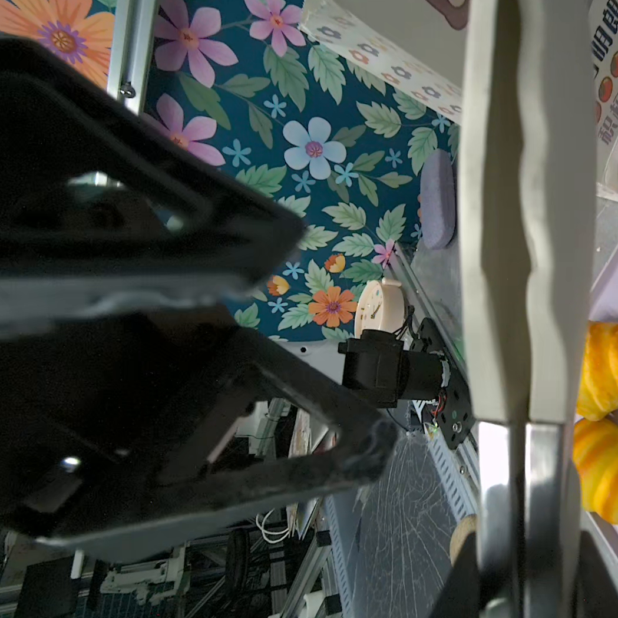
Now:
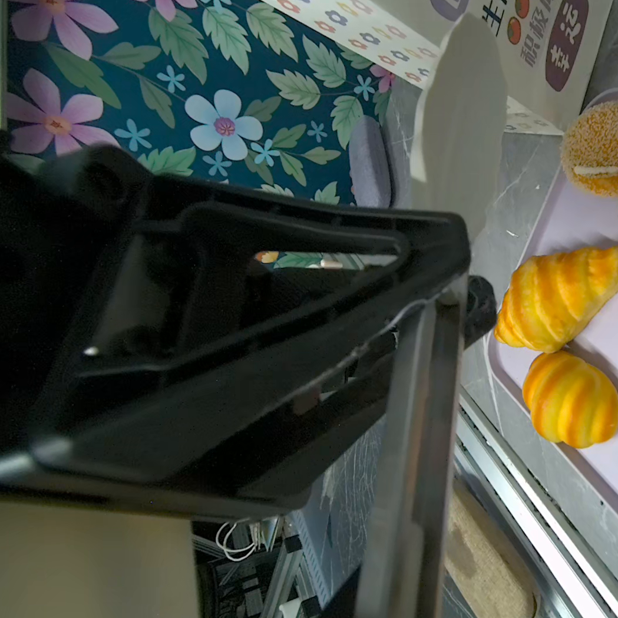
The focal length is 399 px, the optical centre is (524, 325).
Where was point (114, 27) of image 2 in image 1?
[235, 61]
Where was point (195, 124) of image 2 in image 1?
[289, 146]
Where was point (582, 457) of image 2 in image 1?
[616, 532]
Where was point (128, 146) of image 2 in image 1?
[231, 163]
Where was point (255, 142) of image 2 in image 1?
[339, 164]
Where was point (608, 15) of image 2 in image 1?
out of view
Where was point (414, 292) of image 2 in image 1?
moved
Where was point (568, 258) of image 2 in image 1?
out of view
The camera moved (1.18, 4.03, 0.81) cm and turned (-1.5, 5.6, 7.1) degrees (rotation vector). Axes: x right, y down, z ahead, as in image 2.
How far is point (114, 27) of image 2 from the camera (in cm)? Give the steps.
In image 1: (235, 61)
Lens distortion: small, but non-square pixels can throw off triangulation
Depth ≈ 47.0 cm
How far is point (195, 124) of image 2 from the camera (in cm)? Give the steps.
In image 1: (289, 146)
Lens distortion: small, but non-square pixels can throw off triangulation
Depth ≈ 55.7 cm
